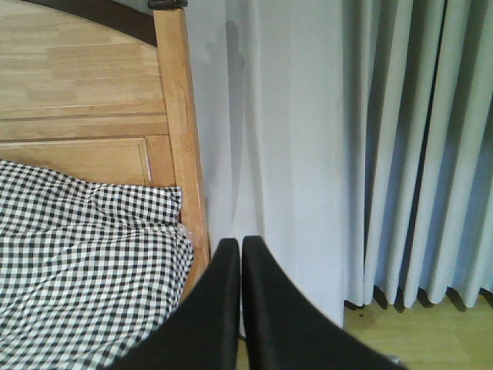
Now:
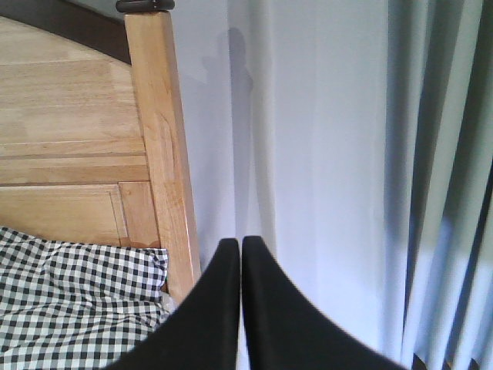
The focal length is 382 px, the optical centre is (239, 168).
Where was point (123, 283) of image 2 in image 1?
[149, 211]
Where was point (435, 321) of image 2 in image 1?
[389, 254]
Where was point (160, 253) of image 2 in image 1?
[175, 190]
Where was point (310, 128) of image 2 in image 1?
[287, 96]
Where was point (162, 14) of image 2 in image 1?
[179, 10]
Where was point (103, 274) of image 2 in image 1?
[134, 204]
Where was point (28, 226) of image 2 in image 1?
[75, 171]
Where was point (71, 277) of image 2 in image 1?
[110, 206]
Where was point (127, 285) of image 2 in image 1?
[152, 212]
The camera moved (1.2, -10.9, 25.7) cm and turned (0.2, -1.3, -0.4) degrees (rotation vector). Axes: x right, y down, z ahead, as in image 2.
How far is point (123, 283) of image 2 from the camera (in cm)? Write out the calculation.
In image 1: (149, 211)
Lens distortion: small
Corrected for the turn = (149, 211) rotated by (-0.2, 1.3, 0.4) degrees = (158, 212)
Parallax in y = 212 - 283 = -71 px
Pixels from centre = 212 - 168 = 44 px
Depth = (focal length * move down - pixels from centre * move ahead) / parallax = (382 * (-10.9) - 44 * 25.7) / (-71) = (-4163.8 - 1130.8) / (-71) = -5294.6 / (-71) = 74.6 cm
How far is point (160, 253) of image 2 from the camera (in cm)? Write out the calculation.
In image 1: (175, 190)
Lens distortion: small
Corrected for the turn = (175, 190) rotated by (-0.2, 1.3, 0.4) degrees = (184, 191)
Parallax in y = 191 - 253 = -62 px
Pixels from centre = 191 - 168 = 23 px
Depth = (focal length * move down - pixels from centre * move ahead) / parallax = (382 * (-10.9) - 23 * 25.7) / (-62) = (-4163.8 - 591.1) / (-62) = -4754.9 / (-62) = 76.7 cm
